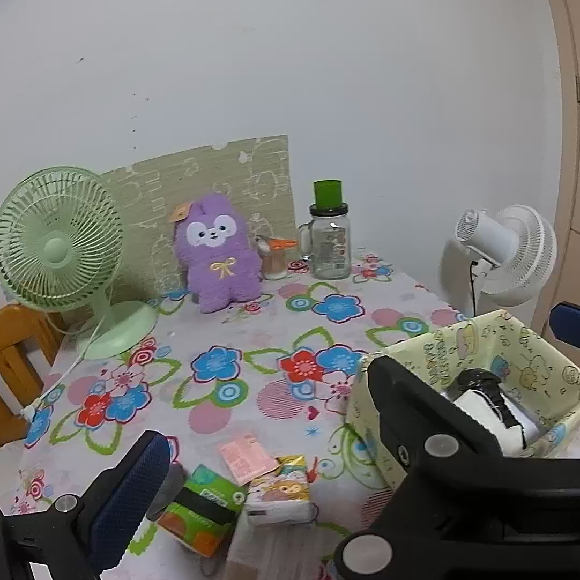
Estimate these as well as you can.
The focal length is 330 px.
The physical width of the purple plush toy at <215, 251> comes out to 13 cm.
